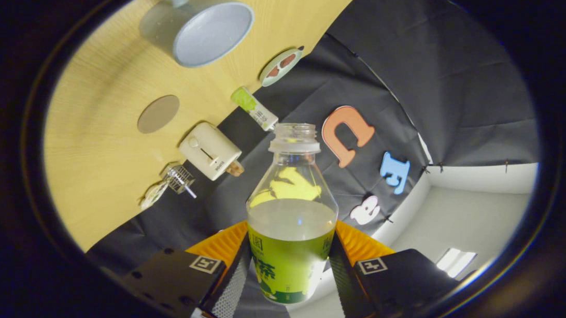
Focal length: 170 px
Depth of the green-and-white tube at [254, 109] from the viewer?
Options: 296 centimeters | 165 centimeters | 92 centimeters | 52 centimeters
52 centimeters
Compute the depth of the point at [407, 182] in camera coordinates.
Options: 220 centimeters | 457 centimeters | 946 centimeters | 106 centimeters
106 centimeters
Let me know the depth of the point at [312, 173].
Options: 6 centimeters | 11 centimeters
11 centimeters
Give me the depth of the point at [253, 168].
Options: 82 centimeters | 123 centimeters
82 centimeters
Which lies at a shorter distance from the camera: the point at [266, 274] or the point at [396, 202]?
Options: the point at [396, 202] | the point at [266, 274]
the point at [266, 274]
